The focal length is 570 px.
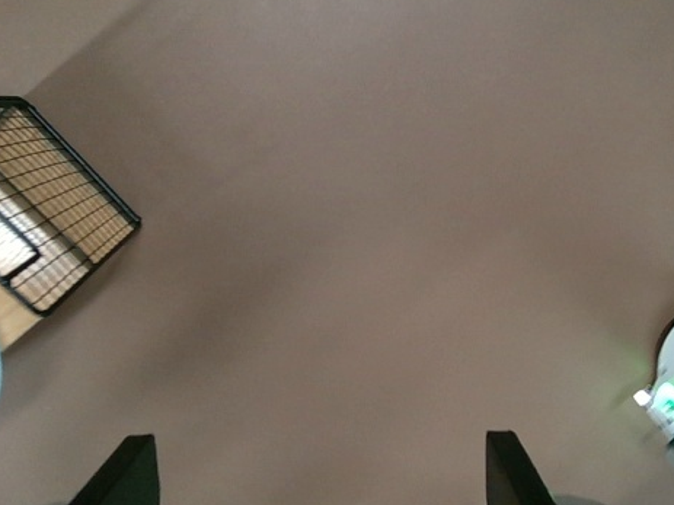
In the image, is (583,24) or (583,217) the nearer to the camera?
(583,24)

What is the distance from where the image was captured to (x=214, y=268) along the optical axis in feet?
1.933

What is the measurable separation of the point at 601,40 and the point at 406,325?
36.1 centimetres

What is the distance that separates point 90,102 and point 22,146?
8.0 cm

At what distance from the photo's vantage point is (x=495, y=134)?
0.573 metres

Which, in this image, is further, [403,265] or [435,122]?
[403,265]

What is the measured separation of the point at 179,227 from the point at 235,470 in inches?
11.61

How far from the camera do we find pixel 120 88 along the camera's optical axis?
53.0 centimetres

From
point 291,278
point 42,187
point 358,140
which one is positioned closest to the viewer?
point 42,187

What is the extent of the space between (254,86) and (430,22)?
0.595 ft

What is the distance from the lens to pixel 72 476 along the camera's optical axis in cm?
64.5

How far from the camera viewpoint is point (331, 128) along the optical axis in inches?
21.96

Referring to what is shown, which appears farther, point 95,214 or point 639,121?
point 639,121

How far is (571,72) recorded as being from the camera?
0.561m

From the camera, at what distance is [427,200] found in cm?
58.8

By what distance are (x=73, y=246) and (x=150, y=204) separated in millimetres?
146

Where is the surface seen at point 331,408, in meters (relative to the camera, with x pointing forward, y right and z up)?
(0.650, -0.006, -0.178)

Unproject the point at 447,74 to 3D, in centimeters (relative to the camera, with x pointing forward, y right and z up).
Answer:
(55.2, 11.0, 17.7)

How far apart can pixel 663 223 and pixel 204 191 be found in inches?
19.87

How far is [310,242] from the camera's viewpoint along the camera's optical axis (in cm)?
59.0

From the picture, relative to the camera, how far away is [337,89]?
54.7 centimetres

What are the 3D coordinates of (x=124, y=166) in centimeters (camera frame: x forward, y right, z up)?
(55.2, -20.6, 8.4)

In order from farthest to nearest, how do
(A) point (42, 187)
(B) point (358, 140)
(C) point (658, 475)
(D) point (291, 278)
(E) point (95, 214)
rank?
(C) point (658, 475), (D) point (291, 278), (B) point (358, 140), (E) point (95, 214), (A) point (42, 187)
